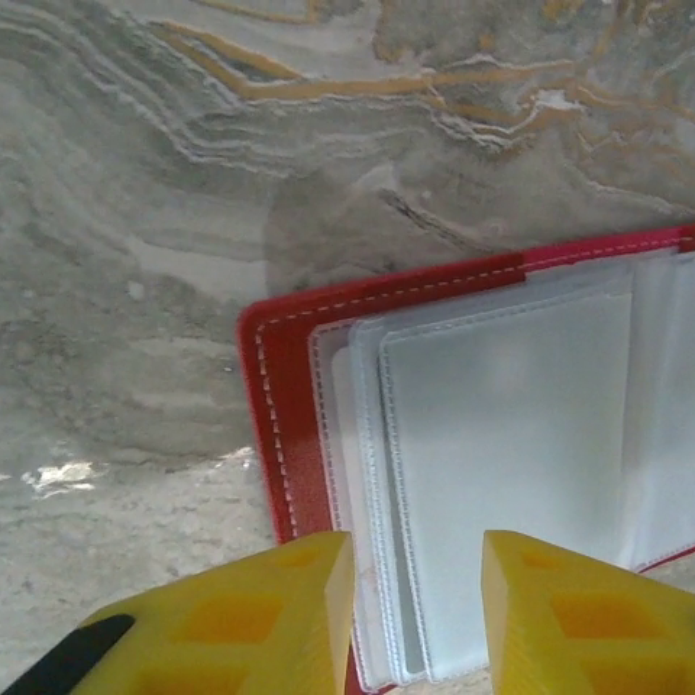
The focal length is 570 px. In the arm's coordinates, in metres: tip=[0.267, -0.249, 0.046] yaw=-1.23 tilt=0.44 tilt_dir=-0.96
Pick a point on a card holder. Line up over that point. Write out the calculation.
Card holder: pixel (280, 420)
Spot straight below the gripper: (367, 487)
Error right in the picture ≈ -0.016 m
Error up in the picture ≈ 0.017 m
Picture right, in the arm's axes = (cos(yaw), sin(yaw)) = (cos(-1.23), sin(-1.23)) = (0.334, -0.942)
Picture up, in the arm's axes = (-sin(yaw), cos(yaw)) = (0.942, 0.334)
Move = error right × picture right + error up × picture up = -0.016 × (0.334, -0.942) + 0.017 × (0.942, 0.334) = (0.011, 0.021) m
New position = tip + move = (0.267, -0.249) + (0.011, 0.021) = (0.278, -0.228) m
Length of the move = √(0.011² + 0.021²) = 0.024 m
Lined up to begin with (within 0.02 m)? 0.024 ≥ 0.02, so no
